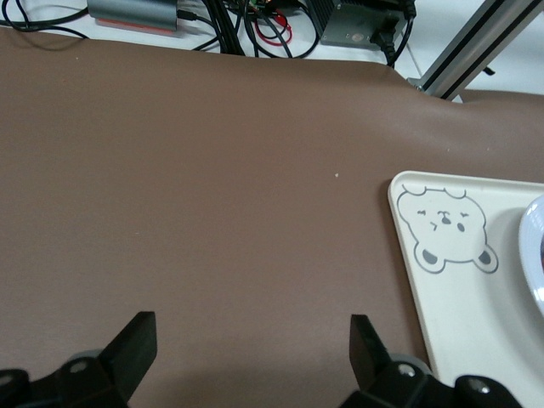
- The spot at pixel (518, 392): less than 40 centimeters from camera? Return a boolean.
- True
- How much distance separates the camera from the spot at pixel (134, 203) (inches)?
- 11.1 inches.
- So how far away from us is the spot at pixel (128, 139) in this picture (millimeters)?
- 308 millimeters.
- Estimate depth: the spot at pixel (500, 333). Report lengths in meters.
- 0.310 meters.
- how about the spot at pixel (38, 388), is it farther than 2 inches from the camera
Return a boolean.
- True
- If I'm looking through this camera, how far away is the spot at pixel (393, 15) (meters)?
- 0.447 meters.
